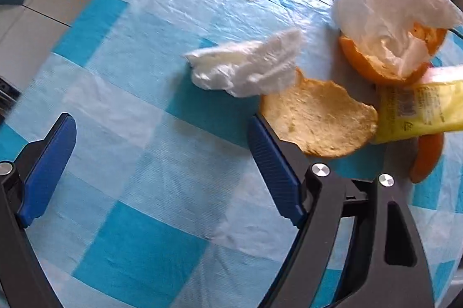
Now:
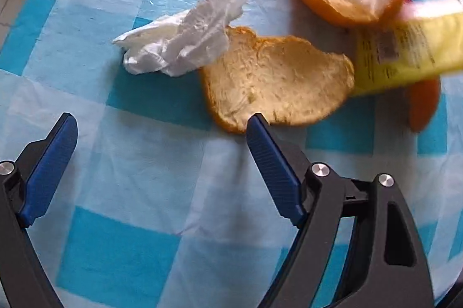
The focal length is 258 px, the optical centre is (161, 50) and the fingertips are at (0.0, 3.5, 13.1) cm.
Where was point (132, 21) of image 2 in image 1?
[198, 41]
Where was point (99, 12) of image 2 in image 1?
[168, 25]
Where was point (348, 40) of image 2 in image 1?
[375, 95]
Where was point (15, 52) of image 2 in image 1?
[79, 43]
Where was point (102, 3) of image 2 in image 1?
[172, 17]
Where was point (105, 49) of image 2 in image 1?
[169, 60]
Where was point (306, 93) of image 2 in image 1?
[335, 132]
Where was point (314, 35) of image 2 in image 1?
[348, 84]
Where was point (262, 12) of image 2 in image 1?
[308, 56]
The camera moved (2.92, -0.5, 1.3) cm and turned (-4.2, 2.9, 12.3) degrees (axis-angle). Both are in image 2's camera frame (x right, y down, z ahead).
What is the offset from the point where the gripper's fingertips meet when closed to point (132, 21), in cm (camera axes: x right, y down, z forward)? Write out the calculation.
Same point in image 1: (198, 41)
Lens distortion: small
Without the rotation = (198, 41) rotated by (4.2, -2.9, -12.3) degrees = (180, 16)
Parallax in x = 180 − 132 = 48 px
Pixels from centre = 180 − 161 = 19 px
Depth = (focal length × move right − pixels from centre × move ahead) ÷ parallax = (258 × 2.92 − 19 × 1.3) ÷ 48 = (753.36 − 24.7) ÷ 48 = 728.66 ÷ 48 = 15.2 cm
Right of the camera = (x − centre x) × depth ÷ focal length = (132 − 161) × 15.2 ÷ 258 = -1.7 cm
Down from the camera = (y − centre y) × depth ÷ focal length = (21 − 50) × 15.2 ÷ 258 = -1.7 cm
Offset = (right, down, depth) − fingertips = (-1.7, -1.7, 15.2) − (0.0, 3.5, 13.1) = (-1.7, -5.2, 2.1) cm
Between the fingers? no
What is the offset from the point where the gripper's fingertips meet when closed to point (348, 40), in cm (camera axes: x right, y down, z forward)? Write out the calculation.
Same point in image 1: (375, 95)
Lens distortion: too large to triangulate
Depth by eye ≈ 13.6 cm
Right of the camera ≈ 12.3 cm
Down from the camera ≈ -0.6 cm
Offset = (right, down, depth) − fingertips = (12.3, -0.6, 13.6) − (0.0, 3.5, 13.1) = (12.3, -4.1, 0.5) cm
Between the fingers? no
